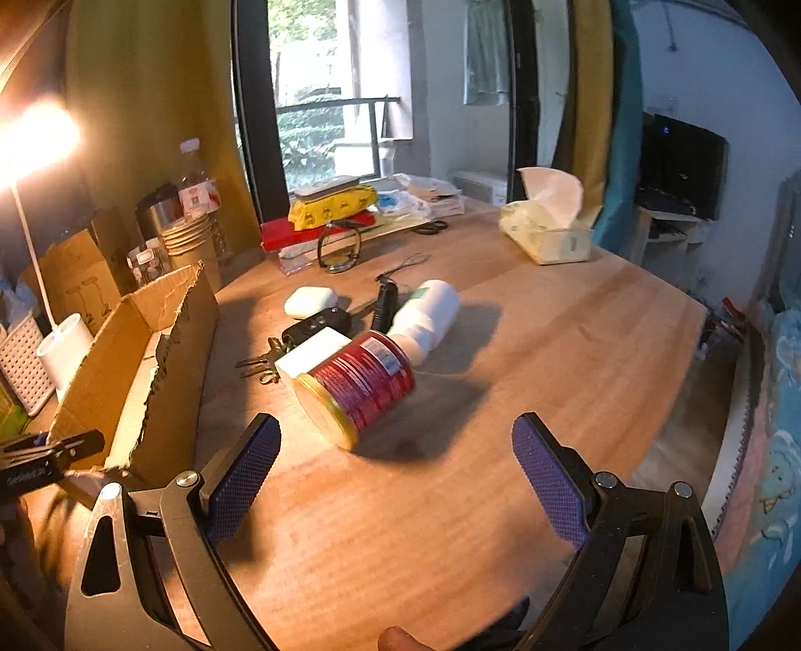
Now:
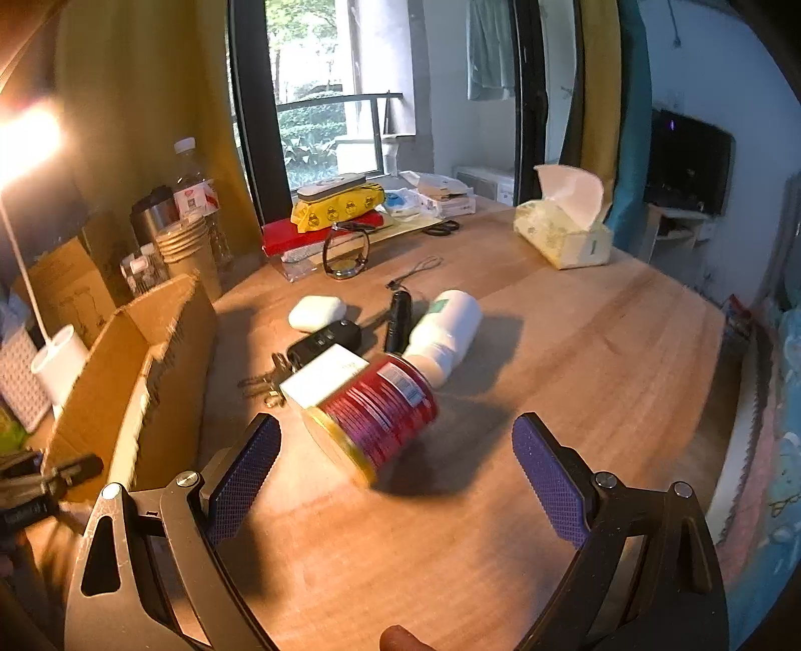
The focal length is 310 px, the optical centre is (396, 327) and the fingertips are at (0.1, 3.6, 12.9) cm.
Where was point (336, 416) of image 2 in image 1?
[323, 380]
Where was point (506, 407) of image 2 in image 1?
[481, 385]
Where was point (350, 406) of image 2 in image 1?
[335, 372]
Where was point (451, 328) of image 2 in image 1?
[430, 312]
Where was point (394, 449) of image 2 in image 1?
[374, 414]
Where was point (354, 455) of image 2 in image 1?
[338, 416]
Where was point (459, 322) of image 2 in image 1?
[438, 307]
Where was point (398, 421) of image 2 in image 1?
[377, 388]
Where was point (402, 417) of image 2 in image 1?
[381, 385]
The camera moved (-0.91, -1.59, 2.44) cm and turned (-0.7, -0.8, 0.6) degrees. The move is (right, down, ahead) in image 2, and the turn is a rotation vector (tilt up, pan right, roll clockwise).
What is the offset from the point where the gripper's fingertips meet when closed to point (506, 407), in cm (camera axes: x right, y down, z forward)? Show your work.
Same point in image 1: (481, 385)
Lens distortion: too large to triangulate
Estimated depth ≈ 20.4 cm
Right of the camera ≈ 7.8 cm
Down from the camera ≈ 5.7 cm
Offset = (right, down, depth) − fingertips = (7.8, 5.7, 20.4) − (0.1, 3.6, 12.9) = (7.7, 2.1, 7.5) cm
If I closed now, would that point be between the fingertips? no
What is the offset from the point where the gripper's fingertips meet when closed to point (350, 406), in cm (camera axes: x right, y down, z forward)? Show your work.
Same point in image 1: (335, 372)
Lens distortion: small
Corrected for the turn = (335, 372) rotated by (0.7, 0.8, -0.6) degrees = (340, 369)
Shift in y = 369 − 406 = -37 px
Pixels from centre = 369 − 327 = 42 px
Depth = (focal length × move down − pixels from centre × move ahead) ÷ shift = (310 × (-1.59) − 42 × 2.44) ÷ (-37) = (-492.9 − 102.48) ÷ (-37) = -595.38 ÷ (-37) = 16.1 cm
Right of the camera = (x − centre x) × depth ÷ focal length = (350 − 396) × 16.1 ÷ 310 = -2.4 cm
Down from the camera = (y − centre y) × depth ÷ focal length = (406 − 327) × 16.1 ÷ 310 = 4.1 cm
Offset = (right, down, depth) − fingertips = (-2.4, 4.1, 16.1) − (0.1, 3.6, 12.9) = (-2.5, 0.5, 3.2) cm
If I closed now, would that point be between the fingertips? no
